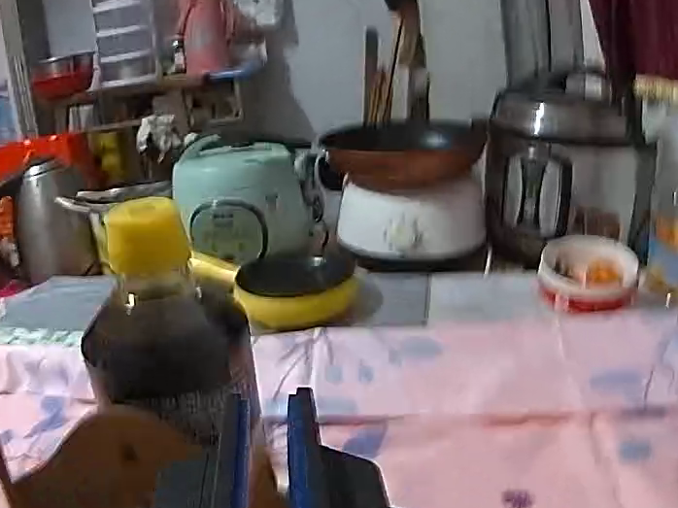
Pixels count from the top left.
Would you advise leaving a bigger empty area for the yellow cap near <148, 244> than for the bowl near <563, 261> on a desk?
no
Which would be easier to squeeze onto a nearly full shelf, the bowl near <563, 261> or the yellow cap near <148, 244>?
the yellow cap
